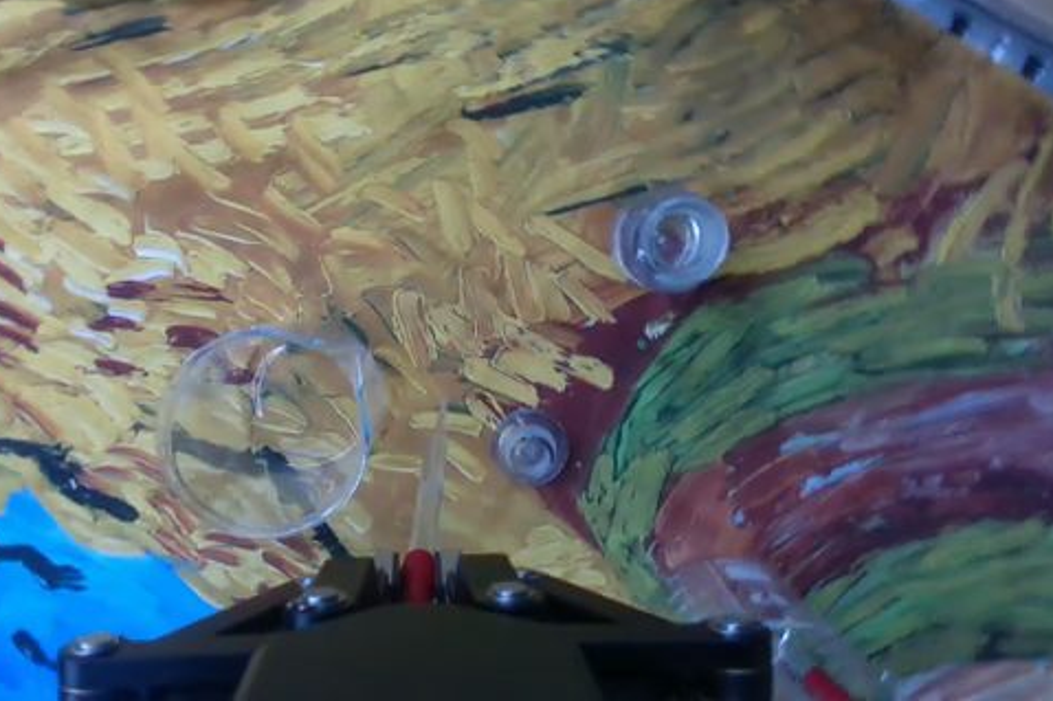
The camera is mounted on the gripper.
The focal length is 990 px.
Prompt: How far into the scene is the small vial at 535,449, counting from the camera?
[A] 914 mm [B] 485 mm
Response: B

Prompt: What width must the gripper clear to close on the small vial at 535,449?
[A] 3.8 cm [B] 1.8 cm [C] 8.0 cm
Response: A

